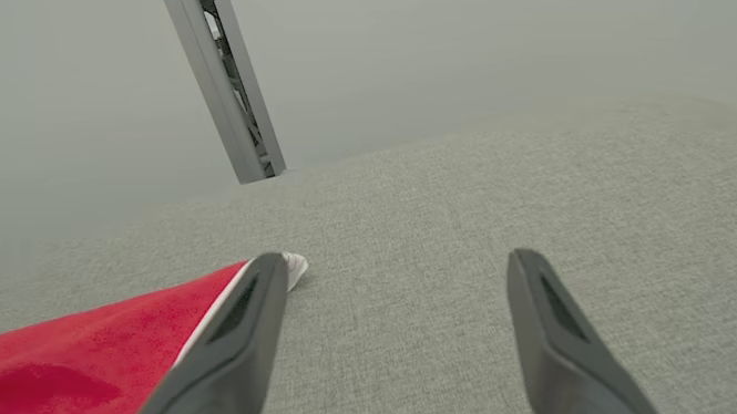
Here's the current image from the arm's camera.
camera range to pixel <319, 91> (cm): 70.3
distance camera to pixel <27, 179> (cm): 70.9
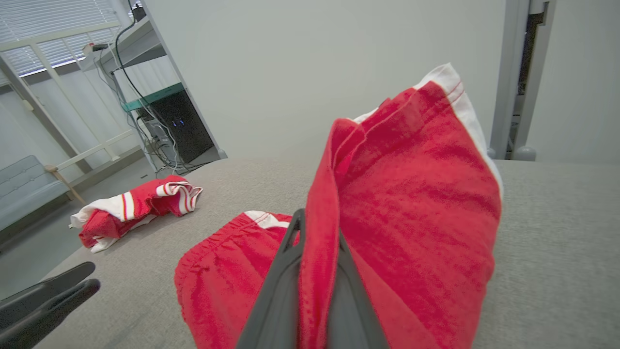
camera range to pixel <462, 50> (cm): 44.8
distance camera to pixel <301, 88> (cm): 67.4
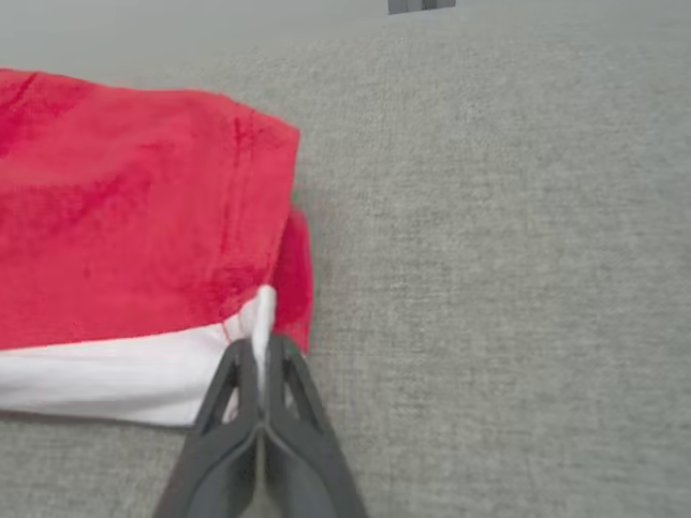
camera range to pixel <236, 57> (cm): 27.8
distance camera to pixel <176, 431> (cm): 10.5
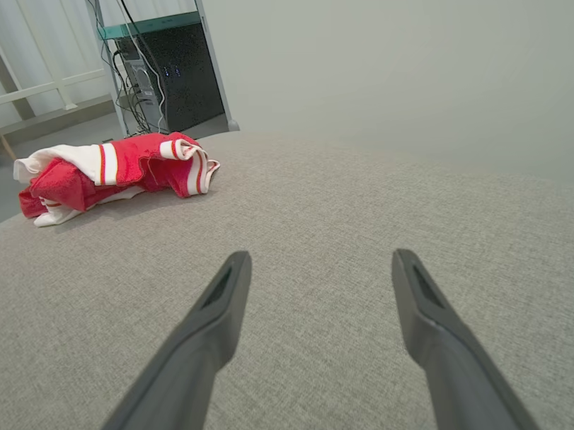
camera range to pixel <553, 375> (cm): 13.6
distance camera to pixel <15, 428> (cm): 17.8
